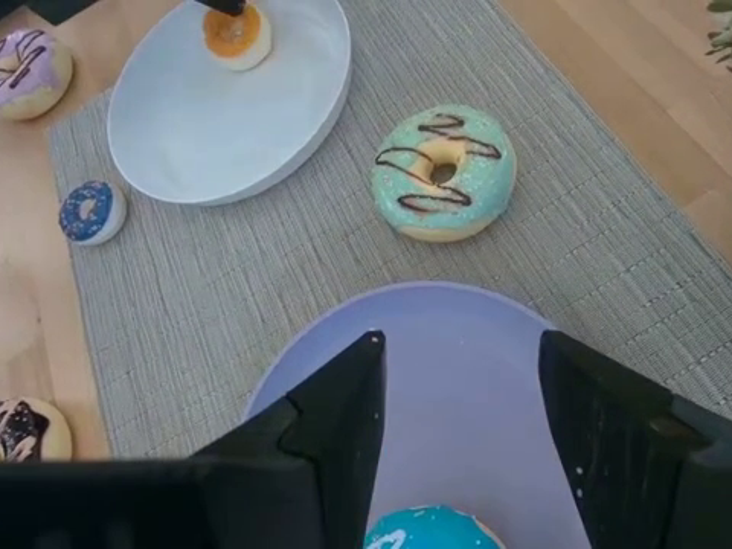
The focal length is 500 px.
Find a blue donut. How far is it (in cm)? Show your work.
Location: (89, 203)
Opposite edges: (68, 237), (104, 183)
Span in the image = √((104 − 68)² + (237 − 183)²) = 65 px
Real span ≈ 4.6 cm
Depth = focal length × real span ÷ span in the image = 500 × 4.6 ÷ 65 = 35.4 cm
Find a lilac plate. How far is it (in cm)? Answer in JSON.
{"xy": [468, 458], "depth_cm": 25.0}
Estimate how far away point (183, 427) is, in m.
0.30
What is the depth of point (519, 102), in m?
0.32
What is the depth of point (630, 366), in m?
0.25
